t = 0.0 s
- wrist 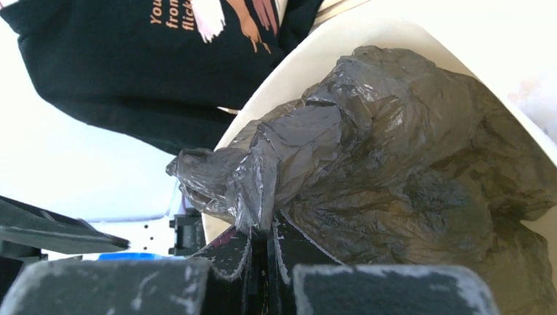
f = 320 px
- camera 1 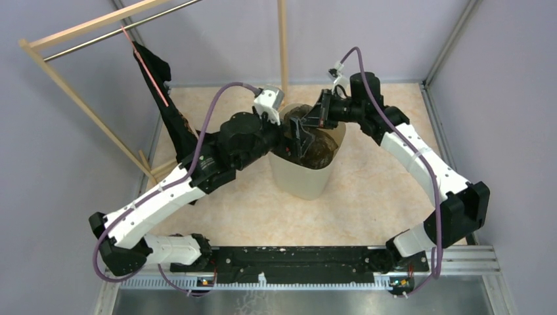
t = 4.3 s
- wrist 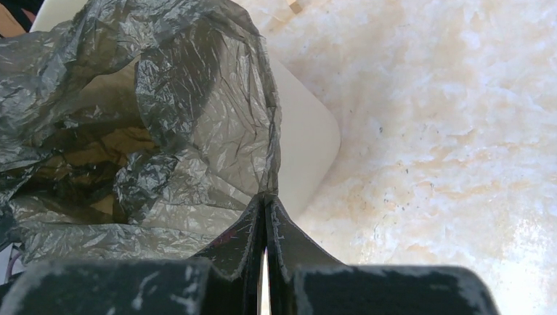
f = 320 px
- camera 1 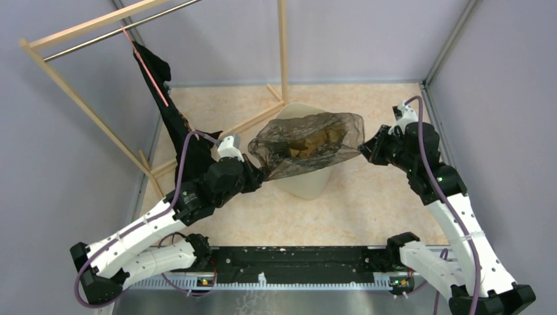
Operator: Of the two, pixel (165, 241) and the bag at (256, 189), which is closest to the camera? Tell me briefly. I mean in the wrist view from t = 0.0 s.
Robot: The bag at (256, 189) is nearer the lens.
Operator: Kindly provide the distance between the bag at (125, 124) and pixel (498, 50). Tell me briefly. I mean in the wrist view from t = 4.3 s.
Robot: That's roughly 0.373 m.
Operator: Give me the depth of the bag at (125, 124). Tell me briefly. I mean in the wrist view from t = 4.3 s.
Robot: 0.255 m or so.
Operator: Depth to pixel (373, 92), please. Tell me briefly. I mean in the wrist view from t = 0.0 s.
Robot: Looks like 0.150 m.
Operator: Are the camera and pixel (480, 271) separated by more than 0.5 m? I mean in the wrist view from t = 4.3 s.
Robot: no
